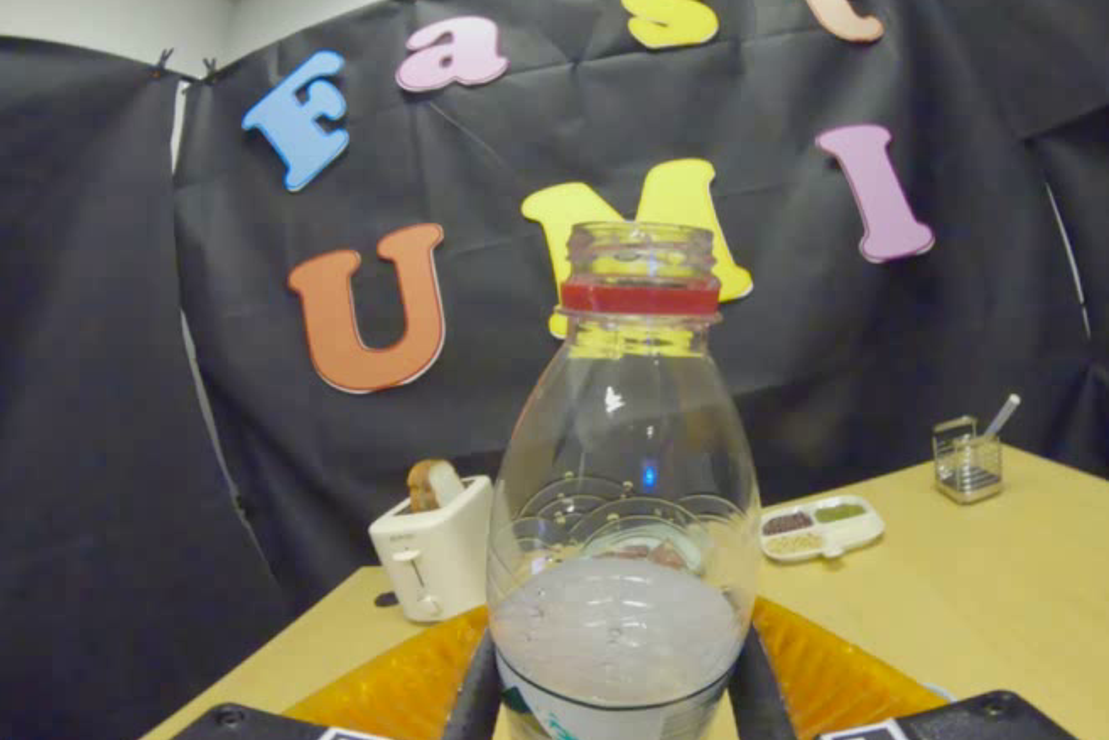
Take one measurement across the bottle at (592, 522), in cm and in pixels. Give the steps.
Actual size ~ 5.3 cm
Opposite edges: (492, 522), (757, 522)
Apparent size = 757 - 492 = 265 px
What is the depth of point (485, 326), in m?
0.917
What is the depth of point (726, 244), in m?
0.901
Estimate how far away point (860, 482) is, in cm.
89.2
